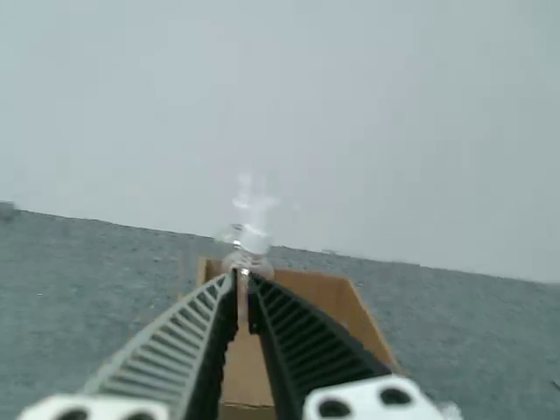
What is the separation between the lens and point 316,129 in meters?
0.474

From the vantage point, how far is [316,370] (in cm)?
8.4

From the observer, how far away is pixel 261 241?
0.285 metres

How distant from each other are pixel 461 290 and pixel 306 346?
534mm

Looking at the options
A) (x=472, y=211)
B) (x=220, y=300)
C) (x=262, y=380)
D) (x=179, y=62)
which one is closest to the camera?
(x=220, y=300)

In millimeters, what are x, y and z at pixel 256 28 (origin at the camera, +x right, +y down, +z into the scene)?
(-22, -191, 412)

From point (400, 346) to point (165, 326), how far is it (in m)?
0.371

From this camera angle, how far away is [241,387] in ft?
1.051

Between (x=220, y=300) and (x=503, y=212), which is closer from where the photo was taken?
(x=220, y=300)

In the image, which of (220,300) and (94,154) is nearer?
(220,300)

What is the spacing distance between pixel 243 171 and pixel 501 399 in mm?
363

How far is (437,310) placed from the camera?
496 millimetres

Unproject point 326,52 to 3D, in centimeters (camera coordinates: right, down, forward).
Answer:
(5.3, -17.6, 43.4)

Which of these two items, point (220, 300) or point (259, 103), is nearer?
point (220, 300)

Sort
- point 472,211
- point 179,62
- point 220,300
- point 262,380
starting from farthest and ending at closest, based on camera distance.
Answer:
point 472,211 → point 179,62 → point 262,380 → point 220,300

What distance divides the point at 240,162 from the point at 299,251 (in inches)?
5.79

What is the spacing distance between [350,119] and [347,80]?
0.046 m

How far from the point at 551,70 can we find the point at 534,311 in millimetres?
322

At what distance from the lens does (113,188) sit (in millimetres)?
470

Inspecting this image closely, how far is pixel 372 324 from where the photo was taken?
1.123ft

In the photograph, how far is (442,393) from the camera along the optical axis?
37.2 cm

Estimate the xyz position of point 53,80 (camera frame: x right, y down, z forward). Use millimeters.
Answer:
(-230, -135, 406)

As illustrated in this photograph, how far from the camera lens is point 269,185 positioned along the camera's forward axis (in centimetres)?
49.9
